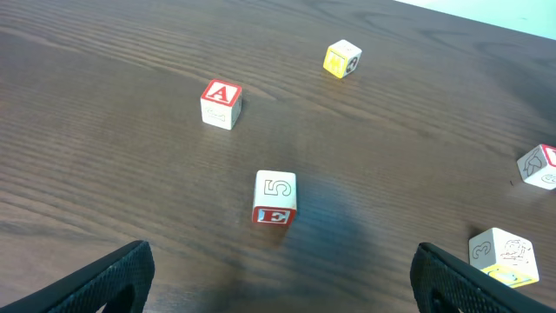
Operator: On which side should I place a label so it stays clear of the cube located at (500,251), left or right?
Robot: left
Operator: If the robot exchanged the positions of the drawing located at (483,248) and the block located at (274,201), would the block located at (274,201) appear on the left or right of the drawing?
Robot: right
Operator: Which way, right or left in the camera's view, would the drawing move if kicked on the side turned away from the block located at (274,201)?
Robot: left
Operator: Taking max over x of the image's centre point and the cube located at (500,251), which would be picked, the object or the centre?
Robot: the object
